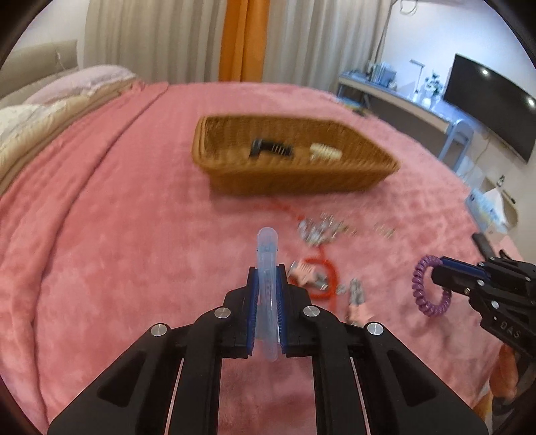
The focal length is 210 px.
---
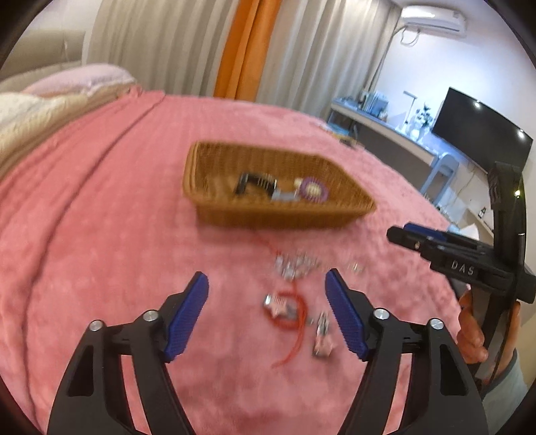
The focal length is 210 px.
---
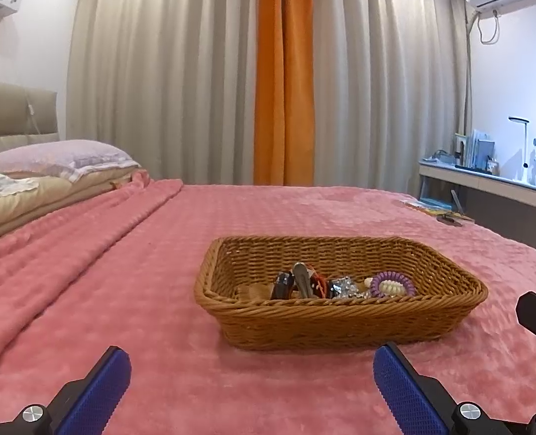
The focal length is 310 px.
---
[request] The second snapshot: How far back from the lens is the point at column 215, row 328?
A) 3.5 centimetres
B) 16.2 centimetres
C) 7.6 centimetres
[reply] B) 16.2 centimetres
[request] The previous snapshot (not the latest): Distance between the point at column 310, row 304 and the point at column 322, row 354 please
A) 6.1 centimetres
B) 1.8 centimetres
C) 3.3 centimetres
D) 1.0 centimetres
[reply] A) 6.1 centimetres
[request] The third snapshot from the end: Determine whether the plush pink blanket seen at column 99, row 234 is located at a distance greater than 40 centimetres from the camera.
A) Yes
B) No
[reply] B) No
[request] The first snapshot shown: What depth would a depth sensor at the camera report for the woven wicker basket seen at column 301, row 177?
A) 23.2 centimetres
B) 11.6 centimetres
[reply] A) 23.2 centimetres
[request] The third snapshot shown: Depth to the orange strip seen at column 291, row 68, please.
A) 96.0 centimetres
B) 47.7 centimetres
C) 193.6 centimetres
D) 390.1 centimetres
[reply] C) 193.6 centimetres
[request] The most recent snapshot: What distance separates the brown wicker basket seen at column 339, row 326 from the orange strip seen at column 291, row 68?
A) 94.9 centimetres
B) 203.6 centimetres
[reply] B) 203.6 centimetres
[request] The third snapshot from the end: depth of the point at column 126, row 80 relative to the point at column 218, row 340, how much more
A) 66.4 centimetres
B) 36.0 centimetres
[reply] A) 66.4 centimetres
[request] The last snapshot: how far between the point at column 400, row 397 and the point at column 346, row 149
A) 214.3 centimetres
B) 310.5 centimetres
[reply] A) 214.3 centimetres
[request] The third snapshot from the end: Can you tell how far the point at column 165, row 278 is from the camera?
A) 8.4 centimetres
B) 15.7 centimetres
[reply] B) 15.7 centimetres
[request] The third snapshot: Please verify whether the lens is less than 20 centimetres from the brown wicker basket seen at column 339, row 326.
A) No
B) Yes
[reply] A) No
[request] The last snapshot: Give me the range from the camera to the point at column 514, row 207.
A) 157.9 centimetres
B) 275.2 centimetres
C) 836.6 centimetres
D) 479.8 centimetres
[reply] A) 157.9 centimetres
